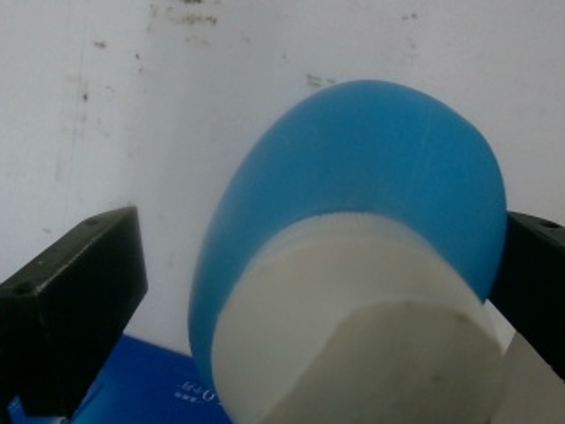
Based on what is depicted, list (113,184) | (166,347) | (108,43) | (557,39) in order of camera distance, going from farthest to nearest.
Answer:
(166,347), (113,184), (108,43), (557,39)

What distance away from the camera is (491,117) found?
20.9 centimetres

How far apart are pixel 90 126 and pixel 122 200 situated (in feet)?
0.160

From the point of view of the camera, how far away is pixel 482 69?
204mm

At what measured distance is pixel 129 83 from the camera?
0.223 meters

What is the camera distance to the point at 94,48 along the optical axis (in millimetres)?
220

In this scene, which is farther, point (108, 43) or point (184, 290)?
point (184, 290)

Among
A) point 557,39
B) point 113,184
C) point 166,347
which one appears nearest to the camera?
point 557,39

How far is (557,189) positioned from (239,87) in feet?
0.616

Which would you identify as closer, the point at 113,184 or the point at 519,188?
the point at 519,188

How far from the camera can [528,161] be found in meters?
0.213

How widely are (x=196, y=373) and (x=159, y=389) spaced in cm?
2.7

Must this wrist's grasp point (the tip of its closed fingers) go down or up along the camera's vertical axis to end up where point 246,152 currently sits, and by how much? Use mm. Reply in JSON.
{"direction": "up", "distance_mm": 43}

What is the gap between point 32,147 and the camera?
9.42 inches

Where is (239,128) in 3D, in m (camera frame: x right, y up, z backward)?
(-0.025, 0.049, -0.223)

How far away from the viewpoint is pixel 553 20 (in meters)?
0.195

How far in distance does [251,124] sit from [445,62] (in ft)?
0.361

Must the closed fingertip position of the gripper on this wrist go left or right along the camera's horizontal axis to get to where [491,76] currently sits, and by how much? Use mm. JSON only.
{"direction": "right", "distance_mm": 104}

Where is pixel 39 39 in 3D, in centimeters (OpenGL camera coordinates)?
(-14.4, 10.2, -22.2)

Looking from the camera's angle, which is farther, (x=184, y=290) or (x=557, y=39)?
(x=184, y=290)

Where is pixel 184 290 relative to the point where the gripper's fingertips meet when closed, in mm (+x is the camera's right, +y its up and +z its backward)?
(-73, -44, -139)

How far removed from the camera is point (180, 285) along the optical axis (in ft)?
0.826

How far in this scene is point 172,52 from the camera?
0.216 meters

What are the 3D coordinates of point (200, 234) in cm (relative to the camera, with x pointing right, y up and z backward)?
(-5.2, -1.4, -24.2)

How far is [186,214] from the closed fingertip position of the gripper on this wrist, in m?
0.143

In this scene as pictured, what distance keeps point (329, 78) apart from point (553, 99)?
4.69 inches

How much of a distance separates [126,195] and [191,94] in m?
0.076
